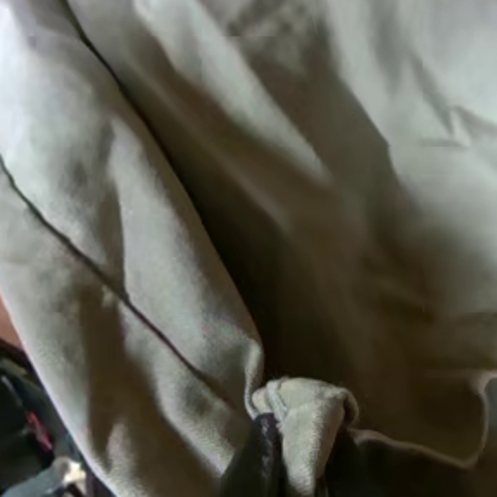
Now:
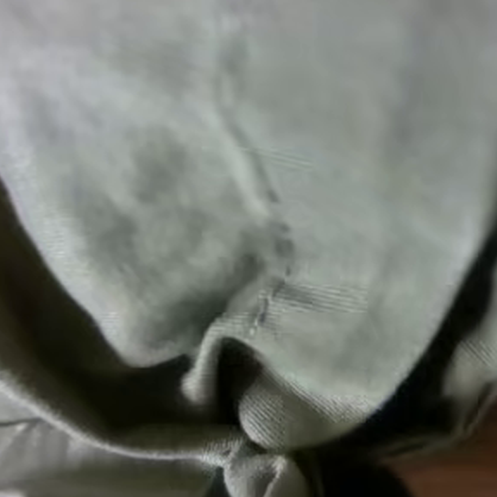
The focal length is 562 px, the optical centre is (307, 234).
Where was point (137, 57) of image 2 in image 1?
out of view
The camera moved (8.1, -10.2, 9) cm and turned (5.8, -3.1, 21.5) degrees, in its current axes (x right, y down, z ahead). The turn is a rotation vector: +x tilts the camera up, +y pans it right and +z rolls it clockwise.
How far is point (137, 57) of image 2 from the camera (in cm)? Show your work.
In image 1: out of view, so can't triangulate
Depth by eye ≈ 8.7 cm
